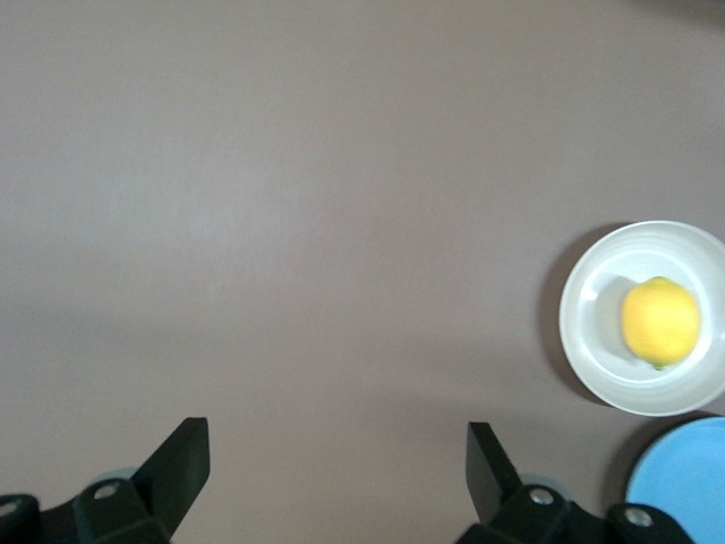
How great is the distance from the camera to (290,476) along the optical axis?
45.9cm

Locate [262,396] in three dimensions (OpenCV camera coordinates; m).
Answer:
(-0.108, 0.125, 0.458)

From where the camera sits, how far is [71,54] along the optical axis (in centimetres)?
45.2

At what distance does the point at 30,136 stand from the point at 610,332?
63.7 cm

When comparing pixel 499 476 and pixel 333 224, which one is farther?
pixel 333 224

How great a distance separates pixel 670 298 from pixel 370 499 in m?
0.354

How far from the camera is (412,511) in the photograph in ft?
1.515

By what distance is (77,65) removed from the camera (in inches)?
17.80

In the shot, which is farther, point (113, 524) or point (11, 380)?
point (11, 380)

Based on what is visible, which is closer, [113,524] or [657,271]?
[113,524]

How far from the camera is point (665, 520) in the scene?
0.095m

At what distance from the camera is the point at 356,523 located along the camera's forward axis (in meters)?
0.461

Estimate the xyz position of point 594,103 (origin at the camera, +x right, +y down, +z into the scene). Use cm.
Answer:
(24.2, -18.4, 46.2)

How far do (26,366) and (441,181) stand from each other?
474 mm

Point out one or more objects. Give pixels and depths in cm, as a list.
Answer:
- beige plate (582, 340): 45.3 cm
- empty blue plate (684, 482): 45.7 cm
- yellow lemon (659, 322): 40.4 cm

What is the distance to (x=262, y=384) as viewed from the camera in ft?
1.502

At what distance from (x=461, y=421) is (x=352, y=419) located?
115mm

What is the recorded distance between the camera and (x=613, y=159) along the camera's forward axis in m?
0.463
